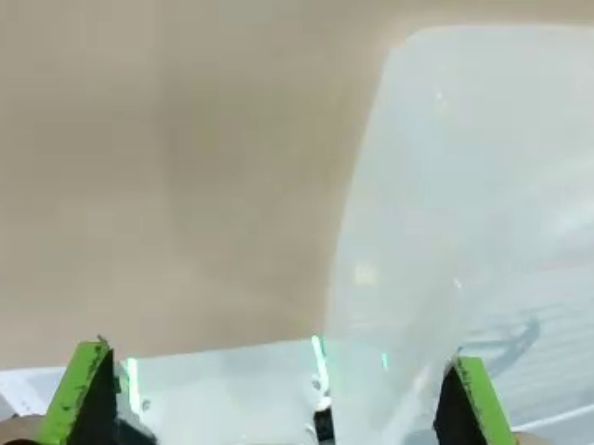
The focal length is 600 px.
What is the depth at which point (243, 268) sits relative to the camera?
25.0cm

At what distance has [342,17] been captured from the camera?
0.587ft

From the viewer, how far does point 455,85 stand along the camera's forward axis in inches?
8.00

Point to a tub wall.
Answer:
(578, 191)

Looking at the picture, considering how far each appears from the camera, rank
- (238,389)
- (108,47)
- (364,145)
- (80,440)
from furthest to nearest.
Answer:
(238,389) → (364,145) → (108,47) → (80,440)

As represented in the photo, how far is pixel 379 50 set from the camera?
0.190m

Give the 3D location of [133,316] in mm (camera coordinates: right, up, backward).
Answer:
(-72, -42, -257)

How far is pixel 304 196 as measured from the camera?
0.750ft

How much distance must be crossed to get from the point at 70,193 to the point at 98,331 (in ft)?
0.274

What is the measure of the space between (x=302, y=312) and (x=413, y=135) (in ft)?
0.351

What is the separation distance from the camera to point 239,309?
0.880ft

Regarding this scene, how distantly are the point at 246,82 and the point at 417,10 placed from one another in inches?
2.36

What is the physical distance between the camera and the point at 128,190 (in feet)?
0.681

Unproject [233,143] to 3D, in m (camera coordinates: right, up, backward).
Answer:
(-0.022, 0.027, -0.204)

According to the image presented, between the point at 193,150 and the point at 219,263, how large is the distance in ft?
0.194

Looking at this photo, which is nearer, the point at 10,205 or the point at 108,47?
the point at 108,47

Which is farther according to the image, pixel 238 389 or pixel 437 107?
pixel 238 389

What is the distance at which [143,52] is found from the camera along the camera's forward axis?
172 millimetres
